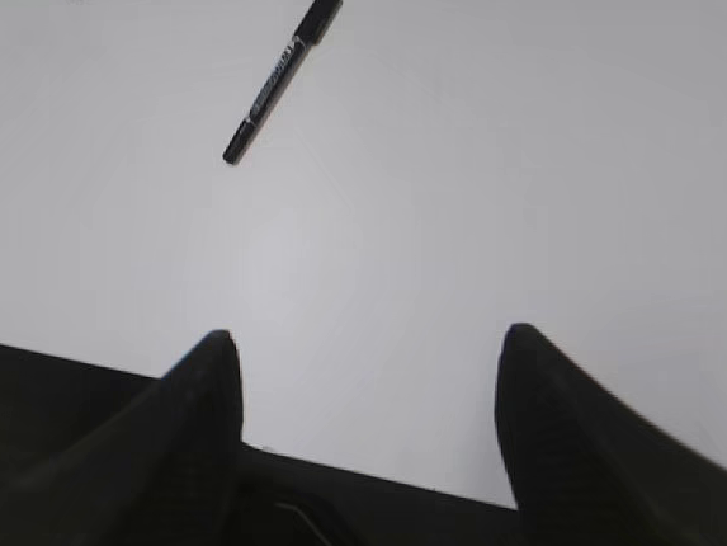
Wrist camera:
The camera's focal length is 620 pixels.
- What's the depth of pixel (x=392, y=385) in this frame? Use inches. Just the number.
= 13.3
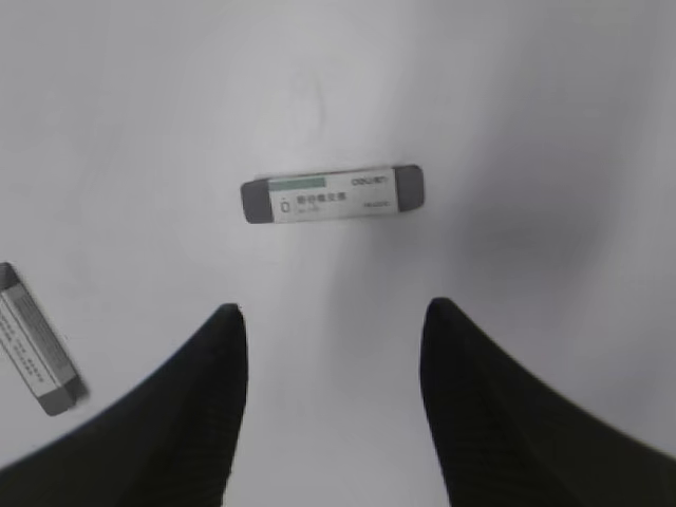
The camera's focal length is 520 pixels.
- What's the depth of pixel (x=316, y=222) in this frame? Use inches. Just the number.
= 7.4
